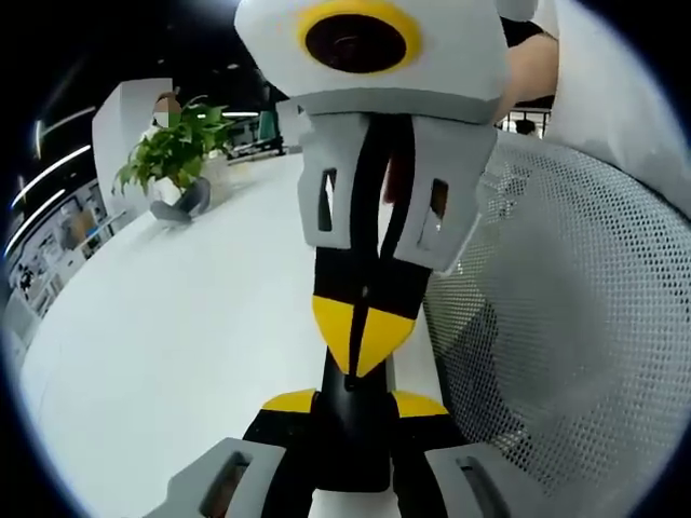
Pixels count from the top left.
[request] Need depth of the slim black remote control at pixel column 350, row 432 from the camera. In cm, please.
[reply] 8.9 centimetres
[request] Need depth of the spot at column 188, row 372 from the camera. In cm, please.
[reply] 13.6 centimetres
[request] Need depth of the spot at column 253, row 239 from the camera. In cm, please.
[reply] 30.9 centimetres
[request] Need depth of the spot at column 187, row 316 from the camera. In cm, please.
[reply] 18.6 centimetres
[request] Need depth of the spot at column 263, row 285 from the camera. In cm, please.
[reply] 22.1 centimetres
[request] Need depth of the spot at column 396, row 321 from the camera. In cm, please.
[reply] 9.3 centimetres
